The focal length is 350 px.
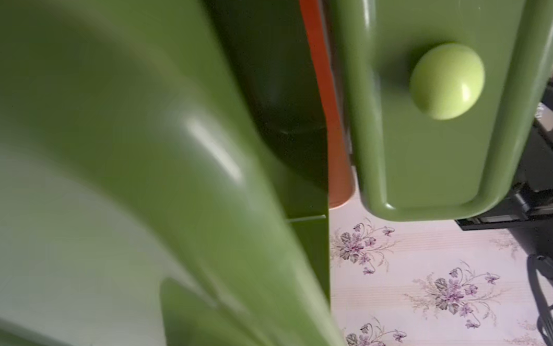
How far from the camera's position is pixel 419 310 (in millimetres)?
703

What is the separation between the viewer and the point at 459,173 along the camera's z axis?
145 millimetres

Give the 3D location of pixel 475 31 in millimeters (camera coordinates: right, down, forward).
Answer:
(58, -38, 110)

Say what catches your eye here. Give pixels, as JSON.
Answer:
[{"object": "orange-red strip", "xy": [313, 45]}]

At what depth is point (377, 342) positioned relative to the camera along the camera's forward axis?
2.268 feet

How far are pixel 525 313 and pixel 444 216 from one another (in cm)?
68.4

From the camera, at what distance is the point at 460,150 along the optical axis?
0.456 ft

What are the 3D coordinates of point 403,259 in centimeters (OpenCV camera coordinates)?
(27.9, 18.0, 75.8)

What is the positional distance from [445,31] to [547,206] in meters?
0.163

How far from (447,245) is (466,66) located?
734 millimetres

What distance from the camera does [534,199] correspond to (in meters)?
0.221

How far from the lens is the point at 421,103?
0.118m

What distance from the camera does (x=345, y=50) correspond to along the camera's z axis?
12.1cm

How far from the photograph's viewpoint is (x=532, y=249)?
23.0cm
